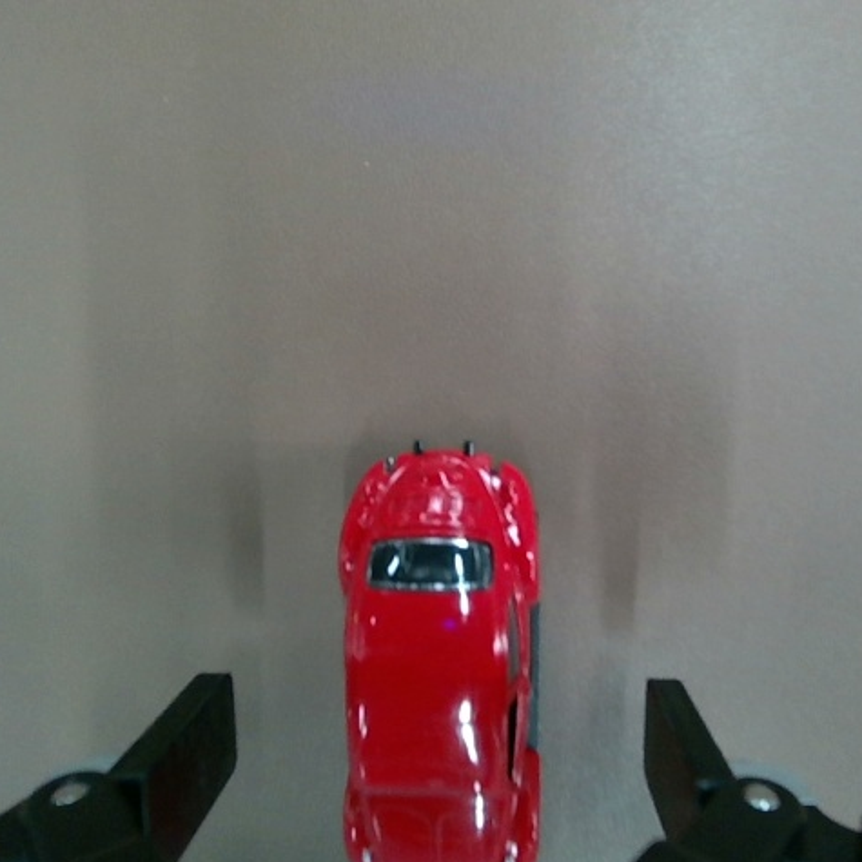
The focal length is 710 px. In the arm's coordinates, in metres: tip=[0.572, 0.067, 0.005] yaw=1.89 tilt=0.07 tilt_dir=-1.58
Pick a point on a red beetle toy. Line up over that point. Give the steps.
Red beetle toy: pixel (440, 654)
Going straight down, the gripper lands at: (446, 694)
Offset right in the image ~ 0.003 m
Offset up in the image ~ 0.023 m
Image right, in the arm's axes = (cos(yaw), sin(yaw)) = (cos(1.89), sin(1.89)) = (-0.314, 0.949)
Image up, in the arm's axes = (-sin(yaw), cos(yaw)) = (-0.949, -0.314)
Move = offset right * image right + offset up * image up = 0.003 * (-0.314, 0.949) + 0.023 * (-0.949, -0.314) = (-0.023, -0.004) m
Target = tip + move = (0.572, 0.067) + (-0.023, -0.004) = (0.549, 0.063) m
Distance to move = sqrt((-0.023)**2 + (-0.004)**2) = 0.023 m
Already lined up (within 0.02 m)? 0.023 >= 0.02, so no
